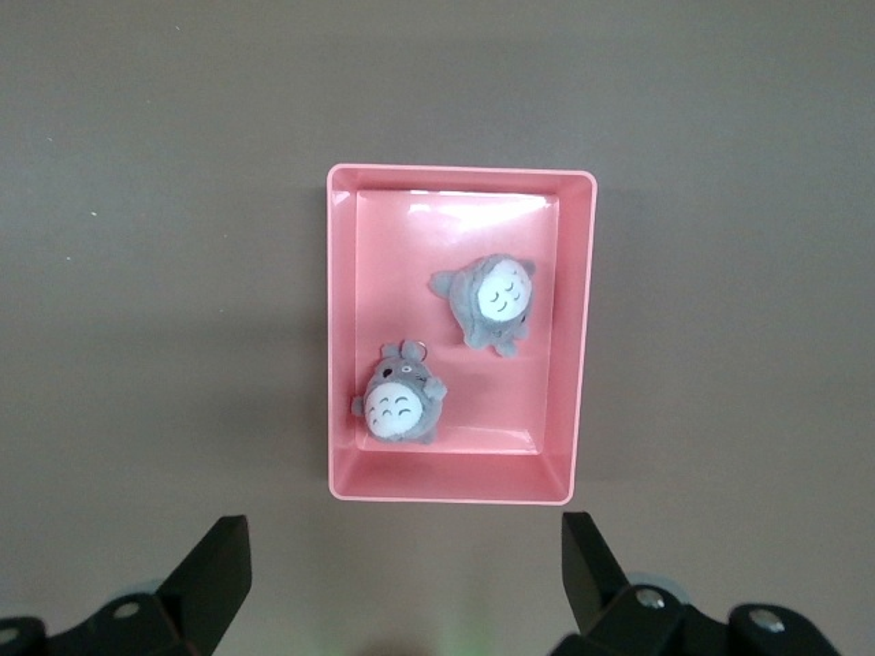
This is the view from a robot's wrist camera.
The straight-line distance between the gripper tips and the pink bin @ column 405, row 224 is 44.7 cm.
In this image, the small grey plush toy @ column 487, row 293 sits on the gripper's right.
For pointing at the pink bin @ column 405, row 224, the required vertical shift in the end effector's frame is up.
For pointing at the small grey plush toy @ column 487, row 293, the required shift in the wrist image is up.
